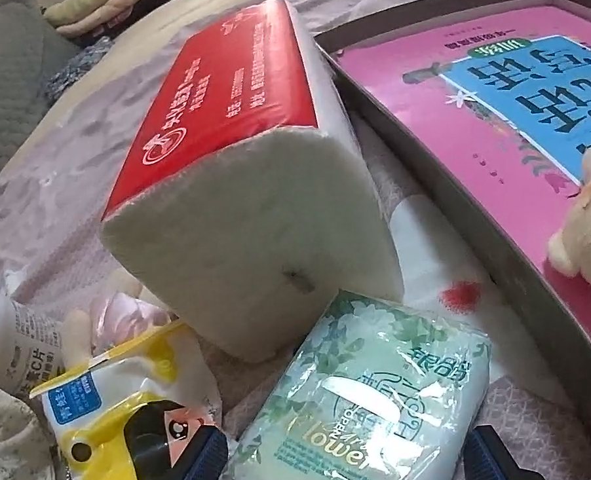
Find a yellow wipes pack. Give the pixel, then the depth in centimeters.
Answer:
(134, 407), 13.6 centimeters

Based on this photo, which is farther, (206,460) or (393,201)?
(393,201)

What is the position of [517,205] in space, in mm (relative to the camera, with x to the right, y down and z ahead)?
(89, -18, 148)

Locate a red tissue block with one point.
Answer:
(251, 164)

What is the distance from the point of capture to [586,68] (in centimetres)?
19.3

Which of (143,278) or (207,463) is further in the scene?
(143,278)

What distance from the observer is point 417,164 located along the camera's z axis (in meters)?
0.167

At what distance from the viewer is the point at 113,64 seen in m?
0.903

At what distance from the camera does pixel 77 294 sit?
0.252m

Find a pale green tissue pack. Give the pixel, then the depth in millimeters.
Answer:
(362,427), 98 millimeters

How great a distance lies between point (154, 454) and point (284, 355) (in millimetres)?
65

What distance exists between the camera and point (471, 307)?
5.23 inches

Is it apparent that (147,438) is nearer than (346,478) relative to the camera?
No

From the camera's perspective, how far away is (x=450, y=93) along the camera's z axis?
0.215m

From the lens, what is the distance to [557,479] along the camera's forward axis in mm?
83

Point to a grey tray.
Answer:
[573, 295]

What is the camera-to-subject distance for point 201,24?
0.572 m

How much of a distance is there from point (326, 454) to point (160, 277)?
7.3 centimetres

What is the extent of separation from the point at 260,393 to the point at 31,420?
3.93 inches

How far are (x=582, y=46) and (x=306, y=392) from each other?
0.950 ft

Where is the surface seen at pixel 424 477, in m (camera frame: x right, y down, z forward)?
(0.032, 0.060, 0.086)
